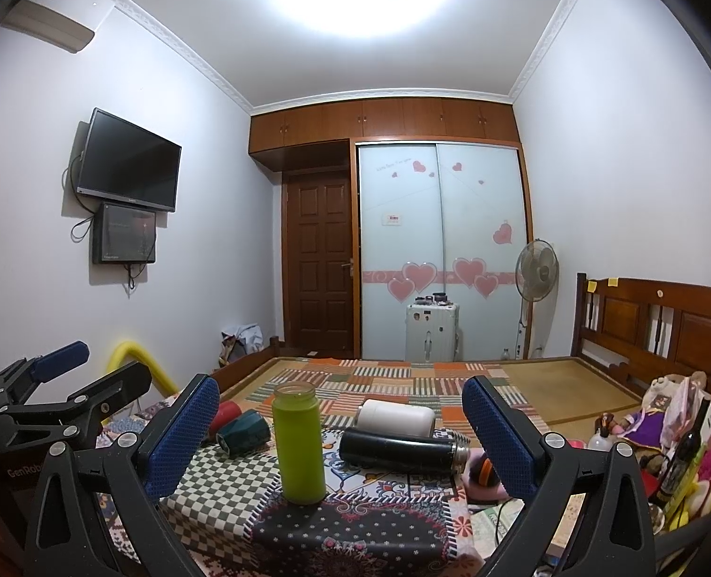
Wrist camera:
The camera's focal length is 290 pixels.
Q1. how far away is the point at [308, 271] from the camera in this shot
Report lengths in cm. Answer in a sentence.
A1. The point at [308, 271] is at a depth of 314.6 centimeters.

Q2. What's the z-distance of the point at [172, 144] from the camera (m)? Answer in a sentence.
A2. From where the picture was taken, the point at [172, 144] is about 1.337 meters away.

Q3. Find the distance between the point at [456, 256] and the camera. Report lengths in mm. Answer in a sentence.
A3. Seen from the camera, the point at [456, 256] lies at a depth of 2298 millimeters.

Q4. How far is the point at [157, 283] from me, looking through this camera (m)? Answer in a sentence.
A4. Looking through the camera, the point at [157, 283] is about 1.417 meters away.

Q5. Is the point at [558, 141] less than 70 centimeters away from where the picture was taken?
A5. no

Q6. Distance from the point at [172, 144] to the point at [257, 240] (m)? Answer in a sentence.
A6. The point at [257, 240] and the point at [172, 144] sit about 1.500 meters from each other.

